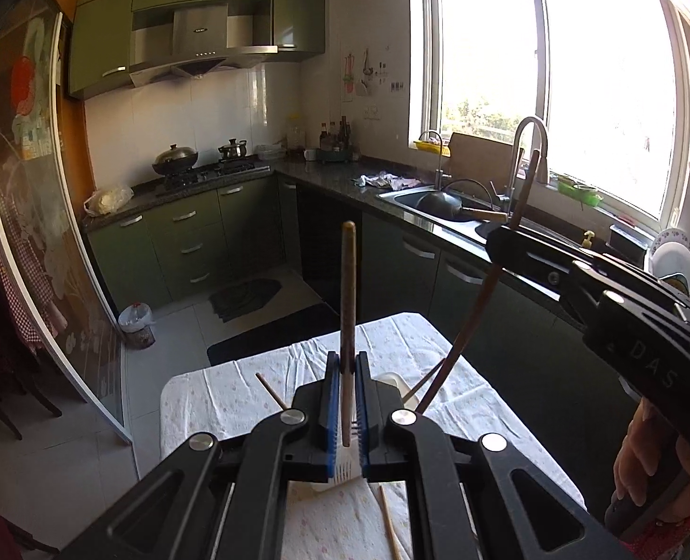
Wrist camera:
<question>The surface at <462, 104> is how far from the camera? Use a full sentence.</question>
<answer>In camera coordinates, the surface at <462, 104> has a depth of 1.24 m.</answer>
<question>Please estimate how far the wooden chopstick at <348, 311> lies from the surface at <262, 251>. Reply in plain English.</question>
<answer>Straight-line distance, the wooden chopstick at <348, 311> to the surface at <262, 251>: 1.96 m.</answer>
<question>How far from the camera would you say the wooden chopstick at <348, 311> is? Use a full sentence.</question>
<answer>In camera coordinates, the wooden chopstick at <348, 311> has a depth of 0.12 m.</answer>
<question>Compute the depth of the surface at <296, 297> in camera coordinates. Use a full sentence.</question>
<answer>The surface at <296, 297> has a depth from the camera of 1.91 m.</answer>
